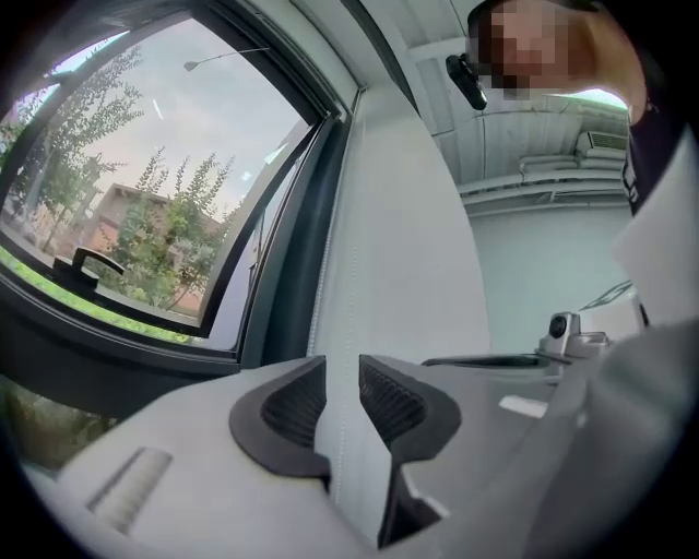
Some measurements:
Depth reading at point (x=348, y=199) (centimetres)? Leave out the unit.
31.1
Work out how far point (x=362, y=158) is from point (x=461, y=301). (in centimetres) Leave out the unit.
37.9
whats closer to the camera point (x=429, y=339) or point (x=351, y=227)
point (x=429, y=339)
which is nearer, point (x=390, y=313) or point (x=461, y=301)
point (x=461, y=301)
depth of point (x=331, y=368)
(in centimetres) Leave out the unit.
20.1
What depth would a depth sensor at the camera report for point (x=362, y=158) (centimetres)? Leave out the unit.
34.9
How distant is point (x=429, y=339) from point (x=351, y=227) (centimetres)? Leave out the unit.
20.8
